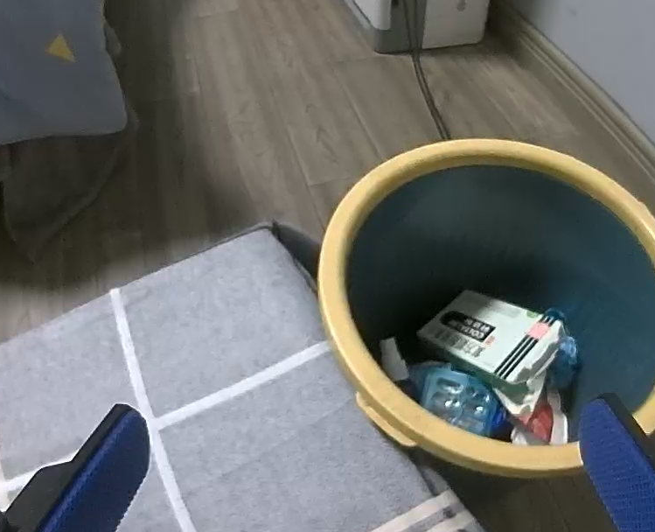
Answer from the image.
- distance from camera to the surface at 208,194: 74.3 cm
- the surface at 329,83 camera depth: 90.5 cm
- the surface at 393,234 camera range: 40.8 cm
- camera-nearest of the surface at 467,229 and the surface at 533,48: the surface at 467,229
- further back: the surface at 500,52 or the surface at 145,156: the surface at 500,52
